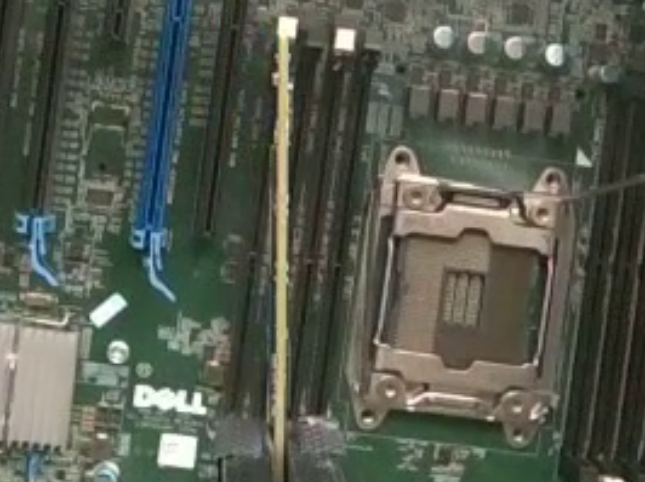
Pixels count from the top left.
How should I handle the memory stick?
Hold it by its edges.
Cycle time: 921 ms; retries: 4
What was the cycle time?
921 ms
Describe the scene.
A green Dell circuit board is seen from above, with a metal-framed processor socket on the right and dark memory slots beside it. A thin yellowish-edged board stands in or over the slots near the middle, with dark gripper tips at its lower end. Blue and black expansion slots and a silver heatsink are on the left.
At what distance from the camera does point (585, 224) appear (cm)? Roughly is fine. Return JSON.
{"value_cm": 37}
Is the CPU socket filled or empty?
The CPU socket looks empty, with its contact area exposed.
